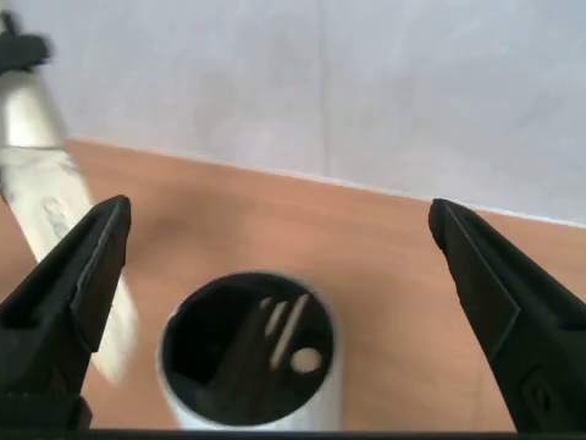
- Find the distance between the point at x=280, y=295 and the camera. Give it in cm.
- roughly 36 centimeters
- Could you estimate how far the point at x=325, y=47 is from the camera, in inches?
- roughly 25 inches
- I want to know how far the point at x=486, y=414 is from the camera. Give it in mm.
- roughly 475 millimeters
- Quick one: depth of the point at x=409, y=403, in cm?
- roughly 49 centimeters
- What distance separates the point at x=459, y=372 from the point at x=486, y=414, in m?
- roughly 0.06 meters
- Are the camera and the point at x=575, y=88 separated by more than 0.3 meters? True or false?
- true
